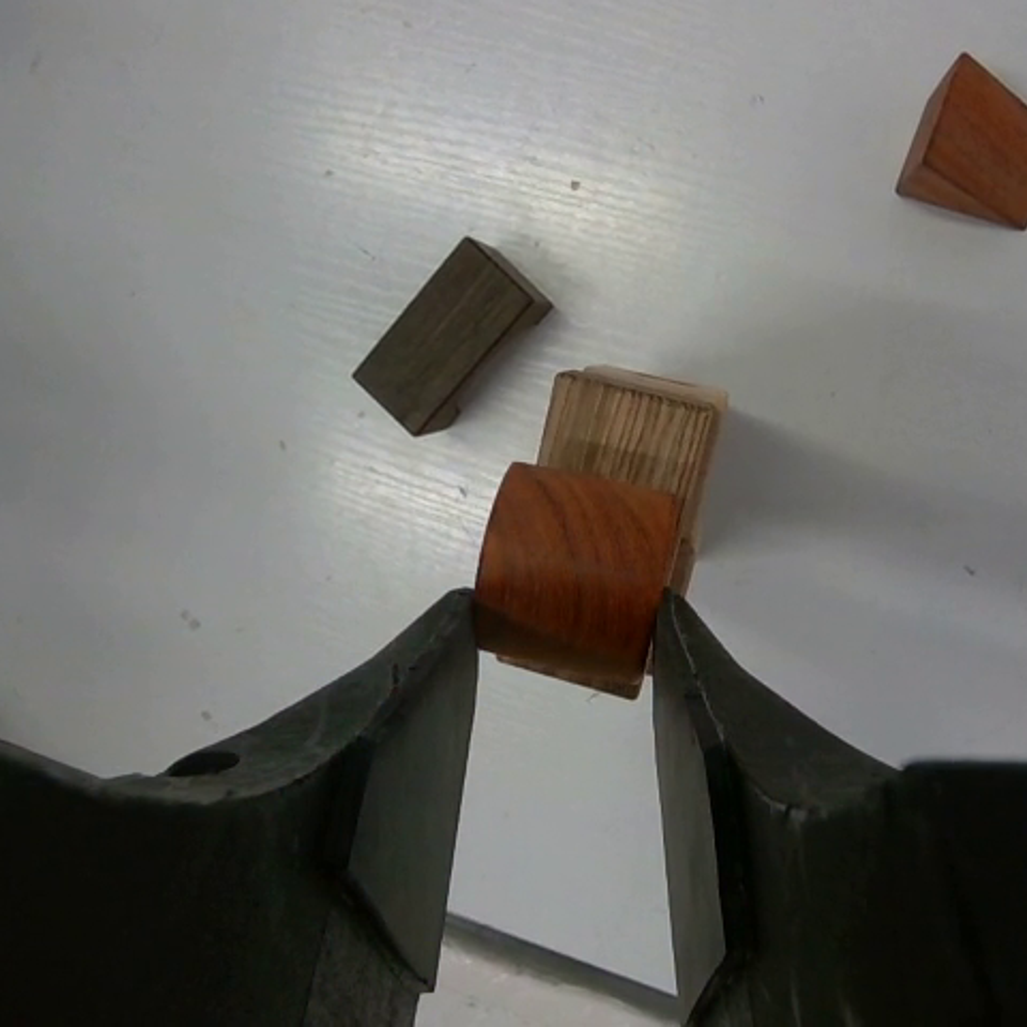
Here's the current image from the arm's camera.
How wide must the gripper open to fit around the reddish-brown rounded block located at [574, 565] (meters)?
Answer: 0.031
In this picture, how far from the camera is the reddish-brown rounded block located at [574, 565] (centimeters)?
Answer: 14.3
